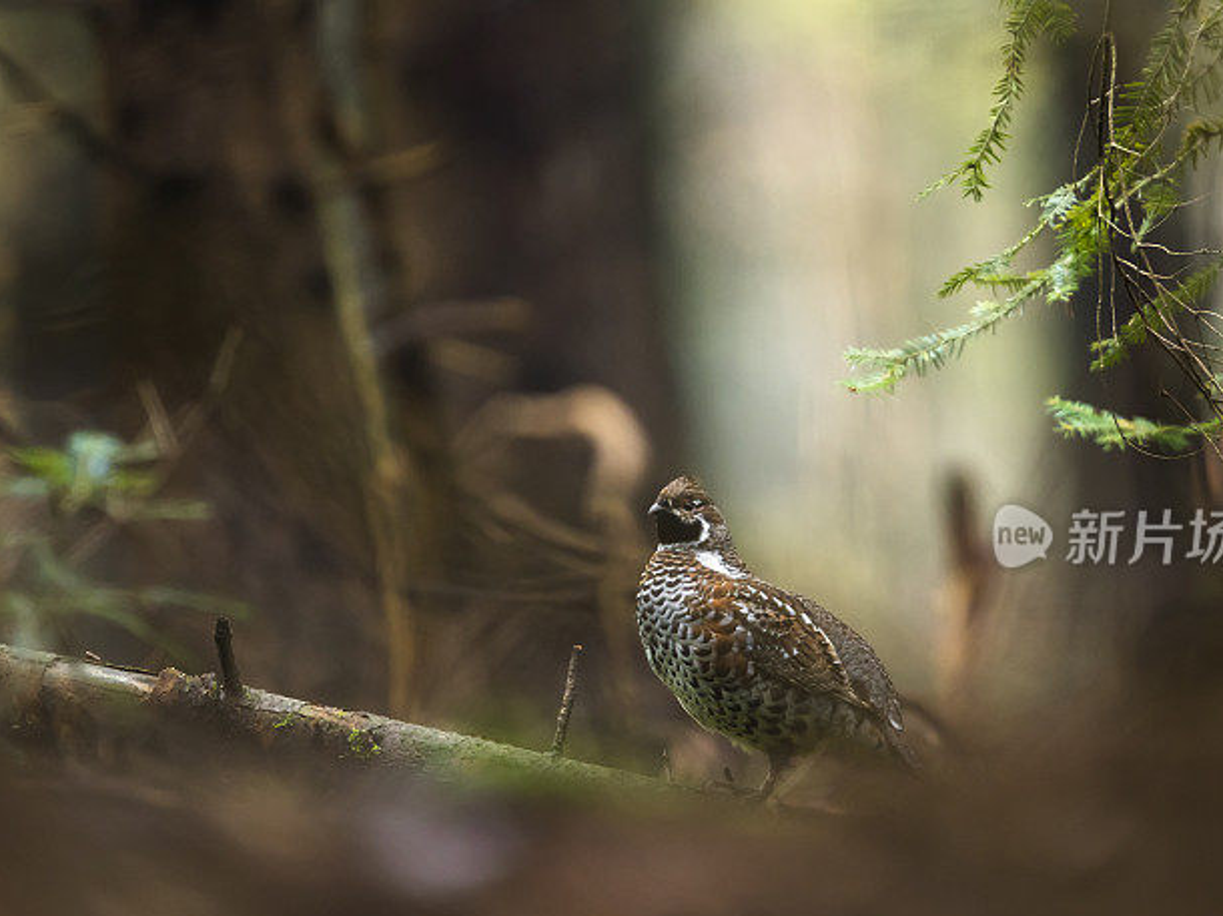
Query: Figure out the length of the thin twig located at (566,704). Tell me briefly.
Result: Judging from the image, the thin twig located at (566,704) is about 10cm long.
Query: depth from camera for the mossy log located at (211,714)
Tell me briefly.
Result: Measured from the camera, the mossy log located at (211,714) is 134cm away.
